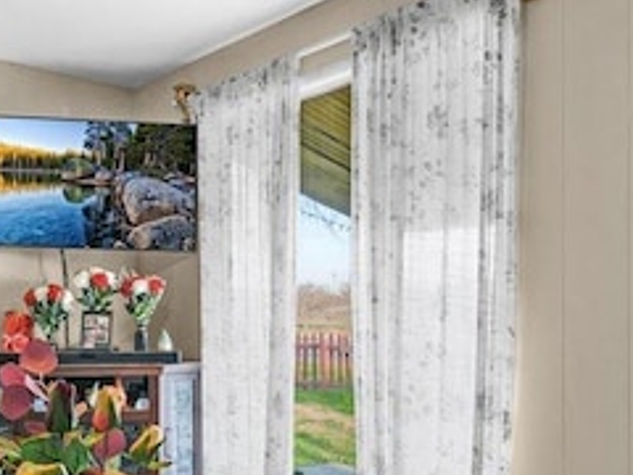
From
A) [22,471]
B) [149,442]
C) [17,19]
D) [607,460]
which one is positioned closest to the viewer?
[22,471]

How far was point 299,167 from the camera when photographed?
10.7 ft

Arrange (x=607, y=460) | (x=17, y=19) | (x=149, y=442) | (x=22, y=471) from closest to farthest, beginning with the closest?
(x=22, y=471) → (x=149, y=442) → (x=607, y=460) → (x=17, y=19)

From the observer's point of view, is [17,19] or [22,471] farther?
[17,19]

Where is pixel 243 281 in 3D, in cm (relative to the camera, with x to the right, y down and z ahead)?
(-37, 21, 338)

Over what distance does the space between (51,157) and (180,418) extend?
1.48 m

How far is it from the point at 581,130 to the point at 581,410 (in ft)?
2.78

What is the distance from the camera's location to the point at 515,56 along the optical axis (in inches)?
98.8

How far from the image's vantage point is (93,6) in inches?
121

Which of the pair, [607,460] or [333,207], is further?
[333,207]

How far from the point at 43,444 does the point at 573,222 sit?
1927 millimetres

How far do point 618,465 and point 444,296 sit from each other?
72 centimetres

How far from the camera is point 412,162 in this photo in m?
2.73

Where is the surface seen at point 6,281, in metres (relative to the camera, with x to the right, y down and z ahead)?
(-1.69, 0.23, 3.63)

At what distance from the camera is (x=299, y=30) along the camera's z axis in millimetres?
3283

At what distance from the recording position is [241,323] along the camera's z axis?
11.1ft

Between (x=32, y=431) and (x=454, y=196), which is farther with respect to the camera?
(x=454, y=196)

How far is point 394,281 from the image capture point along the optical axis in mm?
2739

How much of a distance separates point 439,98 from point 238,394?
160 cm

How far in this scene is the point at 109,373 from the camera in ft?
10.7

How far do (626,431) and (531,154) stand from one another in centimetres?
89

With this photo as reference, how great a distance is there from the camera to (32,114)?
371 cm

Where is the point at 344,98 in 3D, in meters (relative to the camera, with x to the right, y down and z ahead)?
(0.09, -0.63, 3.47)
